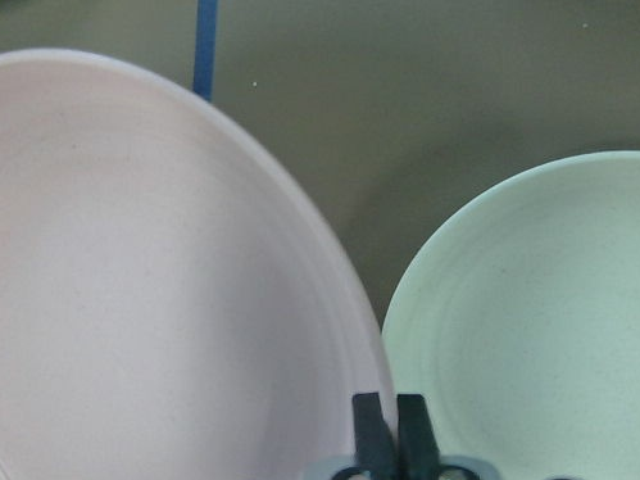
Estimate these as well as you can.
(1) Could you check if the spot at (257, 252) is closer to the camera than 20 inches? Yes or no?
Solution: Yes
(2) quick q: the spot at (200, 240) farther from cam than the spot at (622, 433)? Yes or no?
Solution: No
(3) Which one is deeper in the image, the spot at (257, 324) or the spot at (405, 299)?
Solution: spot at (405, 299)
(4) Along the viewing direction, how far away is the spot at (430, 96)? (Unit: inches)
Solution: 10.7
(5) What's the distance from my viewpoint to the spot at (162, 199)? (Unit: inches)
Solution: 7.3
